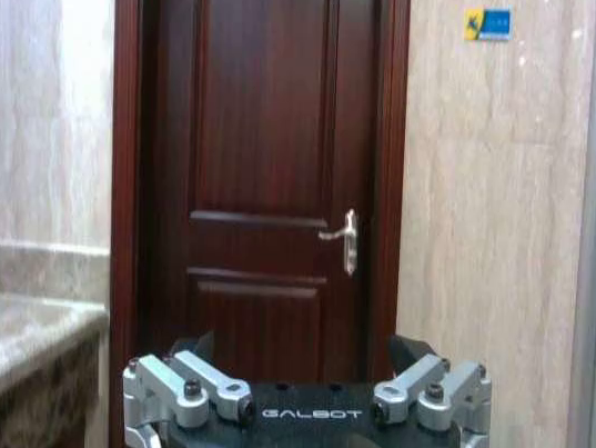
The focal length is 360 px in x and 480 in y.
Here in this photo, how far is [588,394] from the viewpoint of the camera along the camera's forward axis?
0.946 m

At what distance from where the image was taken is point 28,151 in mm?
971

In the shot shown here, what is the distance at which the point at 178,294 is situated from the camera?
108.4cm

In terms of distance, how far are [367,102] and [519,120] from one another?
400mm

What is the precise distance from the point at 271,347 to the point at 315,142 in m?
0.479

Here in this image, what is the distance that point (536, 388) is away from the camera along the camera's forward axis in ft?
3.276

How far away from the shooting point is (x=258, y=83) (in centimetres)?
106.6

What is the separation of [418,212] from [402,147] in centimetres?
14.1

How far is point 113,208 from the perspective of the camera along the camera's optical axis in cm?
95.6

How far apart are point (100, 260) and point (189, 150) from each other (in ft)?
1.113

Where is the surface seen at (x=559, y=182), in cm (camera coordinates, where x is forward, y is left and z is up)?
(98.8, -69.7, 8.2)

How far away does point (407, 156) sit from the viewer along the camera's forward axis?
98.5cm

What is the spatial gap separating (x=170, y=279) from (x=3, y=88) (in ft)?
1.986

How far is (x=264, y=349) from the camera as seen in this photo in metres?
1.095

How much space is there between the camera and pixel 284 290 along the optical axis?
1088 millimetres

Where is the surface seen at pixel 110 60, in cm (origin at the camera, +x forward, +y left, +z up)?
(97.2, 51.9, 33.9)

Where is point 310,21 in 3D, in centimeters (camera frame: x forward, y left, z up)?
(106.2, -3.5, 44.6)

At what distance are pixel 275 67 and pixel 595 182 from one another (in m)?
0.886
